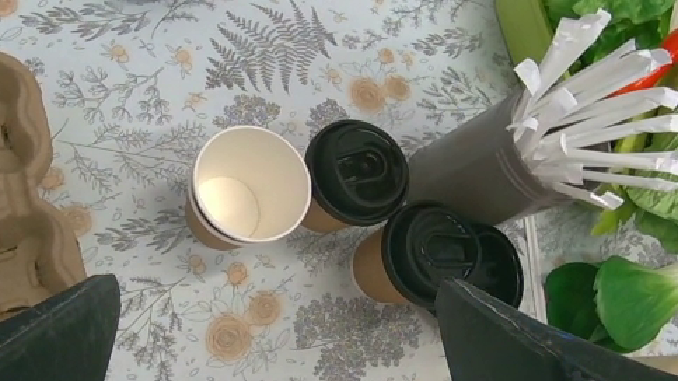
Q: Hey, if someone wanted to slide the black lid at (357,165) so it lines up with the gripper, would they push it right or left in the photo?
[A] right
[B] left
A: [B] left
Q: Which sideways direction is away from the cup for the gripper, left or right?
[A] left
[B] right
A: [B] right
